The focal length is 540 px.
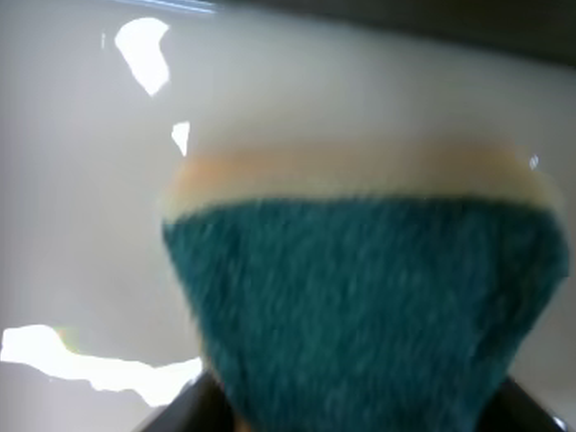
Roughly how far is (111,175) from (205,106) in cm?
2.0

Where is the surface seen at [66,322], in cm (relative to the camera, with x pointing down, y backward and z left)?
(1.9, -10.2, 3.9)

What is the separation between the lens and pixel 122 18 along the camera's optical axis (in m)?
0.085

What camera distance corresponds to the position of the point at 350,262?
0.076 metres

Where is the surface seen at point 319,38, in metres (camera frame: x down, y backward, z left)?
(-0.027, -0.081, -0.005)

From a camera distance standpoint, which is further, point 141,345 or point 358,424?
point 141,345

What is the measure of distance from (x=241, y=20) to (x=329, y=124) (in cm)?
2.1

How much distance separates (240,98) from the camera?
3.41 inches

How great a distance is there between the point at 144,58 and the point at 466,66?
0.166ft

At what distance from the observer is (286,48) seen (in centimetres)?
8.3

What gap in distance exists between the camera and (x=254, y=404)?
0.080 m

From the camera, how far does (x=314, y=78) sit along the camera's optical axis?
84 millimetres

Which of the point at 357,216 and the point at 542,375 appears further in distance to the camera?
the point at 542,375

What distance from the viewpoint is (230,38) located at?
8.3cm

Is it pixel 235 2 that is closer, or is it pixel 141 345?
pixel 235 2

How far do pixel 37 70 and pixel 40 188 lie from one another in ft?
0.064

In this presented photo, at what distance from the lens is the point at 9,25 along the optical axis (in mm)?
87

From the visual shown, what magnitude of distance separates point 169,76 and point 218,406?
52mm

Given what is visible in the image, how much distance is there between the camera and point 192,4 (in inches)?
3.26

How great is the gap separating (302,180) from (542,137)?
40 mm

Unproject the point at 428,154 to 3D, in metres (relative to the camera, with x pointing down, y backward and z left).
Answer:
(-0.010, -0.085, -0.023)
